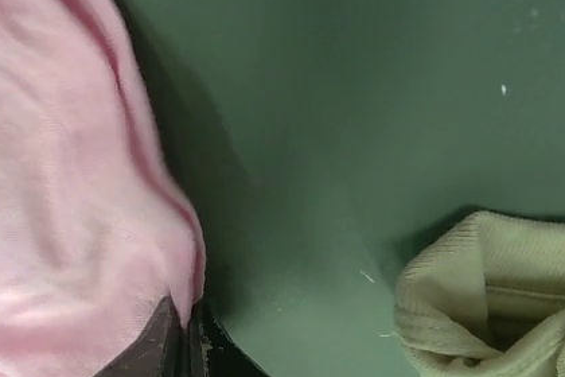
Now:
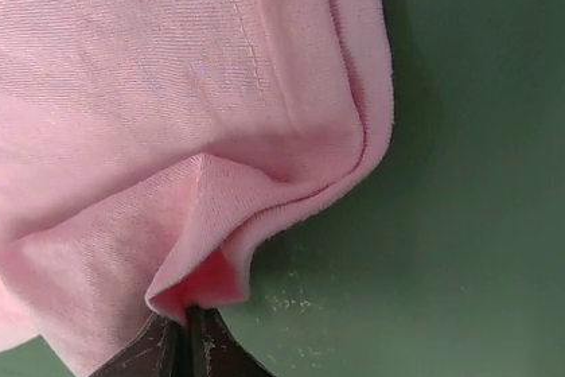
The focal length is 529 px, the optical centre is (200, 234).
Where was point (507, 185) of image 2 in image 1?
[240, 30]
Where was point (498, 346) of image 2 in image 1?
[321, 214]
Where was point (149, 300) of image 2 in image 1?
moved
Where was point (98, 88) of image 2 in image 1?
out of view
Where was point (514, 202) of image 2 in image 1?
[256, 48]
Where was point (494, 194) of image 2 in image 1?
[234, 46]
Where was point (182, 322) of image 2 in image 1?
on the gripper
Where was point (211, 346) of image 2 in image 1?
on the gripper
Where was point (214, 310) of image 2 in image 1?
on the gripper
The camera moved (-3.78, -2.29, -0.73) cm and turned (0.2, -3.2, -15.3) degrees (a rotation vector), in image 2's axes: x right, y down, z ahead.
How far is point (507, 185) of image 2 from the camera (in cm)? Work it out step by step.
Same point in image 1: (240, 30)
Lens distortion: small
Without the rotation = (240, 30) rotated by (-0.2, 3.2, 15.3) degrees = (322, 52)
Parallax in x = 322 - 507 = -185 px
Pixels from centre = 322 - 200 = 122 px
Depth = (focal length * move right - pixels from centre * move ahead) / parallax = (529 * (-3.78) - 122 * (-0.73)) / (-185) = (-1999.62 - (-89.06)) / (-185) = -1910.56 / (-185) = 10.3 cm
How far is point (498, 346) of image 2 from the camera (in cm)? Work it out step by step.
Same point in image 1: (321, 214)
Lens distortion: small
Without the rotation = (321, 214) rotated by (-0.2, 3.2, 15.3) degrees = (353, 253)
Parallax in x = 353 - 498 = -145 px
Pixels from centre = 353 - 200 = 153 px
Depth = (focal length * move right - pixels from centre * move ahead) / parallax = (529 * (-3.78) - 153 * (-0.73)) / (-145) = (-1999.62 - (-111.69)) / (-145) = -1887.93 / (-145) = 13.0 cm
